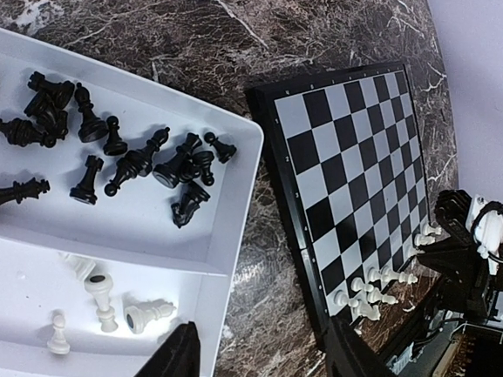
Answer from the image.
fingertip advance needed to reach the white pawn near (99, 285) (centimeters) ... 5
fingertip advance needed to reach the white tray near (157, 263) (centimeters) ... 7
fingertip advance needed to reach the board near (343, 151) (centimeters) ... 21
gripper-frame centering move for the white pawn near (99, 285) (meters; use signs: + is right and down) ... -0.10, 0.04
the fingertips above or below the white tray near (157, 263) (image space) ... below
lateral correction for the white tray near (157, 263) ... left
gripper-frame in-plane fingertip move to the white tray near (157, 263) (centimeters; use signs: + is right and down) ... -6, 3
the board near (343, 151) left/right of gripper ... right
